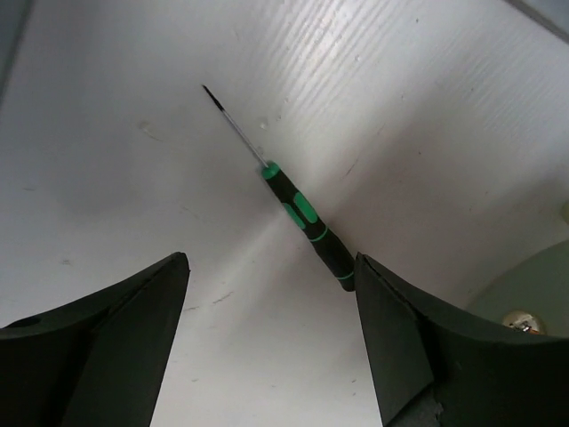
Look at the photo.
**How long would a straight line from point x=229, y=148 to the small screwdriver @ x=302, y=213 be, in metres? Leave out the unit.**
0.052

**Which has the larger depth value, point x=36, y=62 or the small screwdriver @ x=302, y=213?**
small screwdriver @ x=302, y=213

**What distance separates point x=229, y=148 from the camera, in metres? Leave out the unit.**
0.173

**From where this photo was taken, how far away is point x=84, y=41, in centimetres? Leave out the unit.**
13.8

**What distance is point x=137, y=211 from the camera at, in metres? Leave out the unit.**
0.182

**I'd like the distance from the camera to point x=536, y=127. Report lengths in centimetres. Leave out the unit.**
19.8

